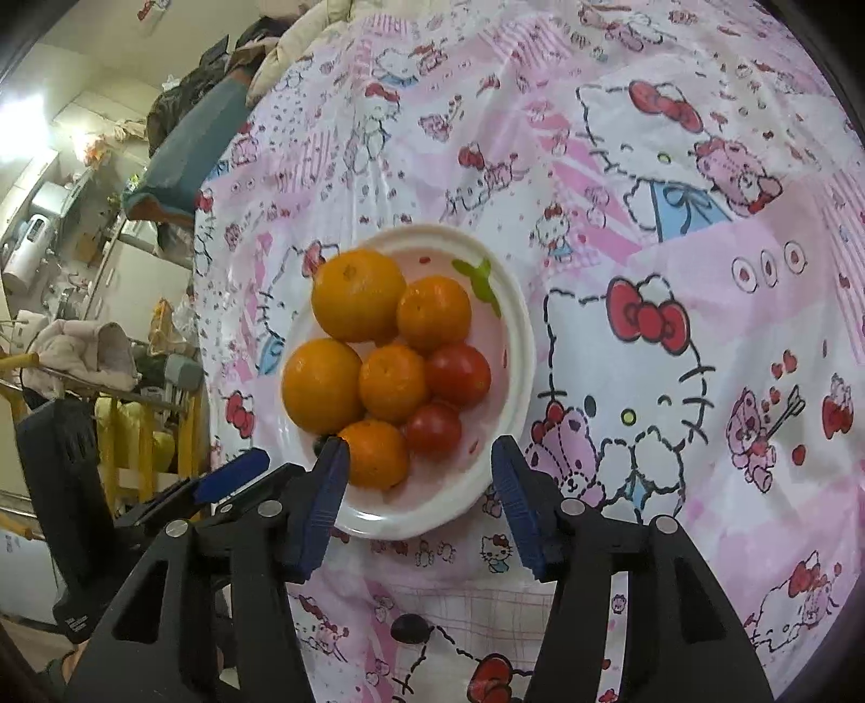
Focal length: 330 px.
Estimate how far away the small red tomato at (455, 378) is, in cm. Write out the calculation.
Actual span ≈ 3.0 cm
Opposite edges: (445, 400), (472, 346)
Span in the image = √((472 - 445)² + (400 - 346)²) = 60 px
Depth = focal length × actual span / span in the image = 330 × 3.0 / 60 = 16.5 cm
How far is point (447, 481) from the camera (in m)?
0.167
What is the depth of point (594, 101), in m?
0.152
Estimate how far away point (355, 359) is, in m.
0.201
